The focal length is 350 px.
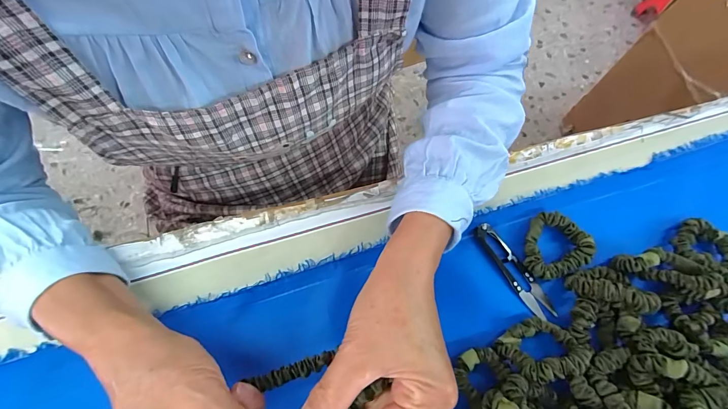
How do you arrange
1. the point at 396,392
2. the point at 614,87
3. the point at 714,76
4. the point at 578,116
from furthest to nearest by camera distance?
the point at 578,116
the point at 614,87
the point at 714,76
the point at 396,392

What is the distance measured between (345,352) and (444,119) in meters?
0.20

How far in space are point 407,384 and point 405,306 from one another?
0.04 meters

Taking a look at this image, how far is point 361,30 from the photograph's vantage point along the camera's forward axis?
248 millimetres

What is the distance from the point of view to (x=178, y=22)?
0.20 meters

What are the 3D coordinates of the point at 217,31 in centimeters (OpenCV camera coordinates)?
(-9.1, -10.8, 21.7)

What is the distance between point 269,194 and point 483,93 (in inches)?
10.17

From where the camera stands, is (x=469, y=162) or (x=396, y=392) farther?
(x=469, y=162)

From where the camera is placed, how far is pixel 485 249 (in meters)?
0.33

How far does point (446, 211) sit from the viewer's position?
0.25m

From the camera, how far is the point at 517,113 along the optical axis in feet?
0.99

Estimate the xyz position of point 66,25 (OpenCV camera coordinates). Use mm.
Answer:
(-156, -94, 183)

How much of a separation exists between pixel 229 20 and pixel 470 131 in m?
0.19

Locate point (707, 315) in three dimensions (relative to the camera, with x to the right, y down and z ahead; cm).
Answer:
(30.0, 9.7, 30.4)

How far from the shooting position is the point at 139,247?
1.045 ft

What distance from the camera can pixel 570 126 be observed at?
3.730 feet

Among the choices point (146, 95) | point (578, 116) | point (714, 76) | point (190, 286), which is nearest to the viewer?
point (146, 95)

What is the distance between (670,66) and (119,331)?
1136 millimetres

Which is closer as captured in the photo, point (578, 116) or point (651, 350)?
point (651, 350)

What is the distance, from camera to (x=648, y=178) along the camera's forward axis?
36.4 centimetres

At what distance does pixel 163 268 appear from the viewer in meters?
0.31

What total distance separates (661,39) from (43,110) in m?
1.14

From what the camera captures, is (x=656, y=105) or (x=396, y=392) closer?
(x=396, y=392)
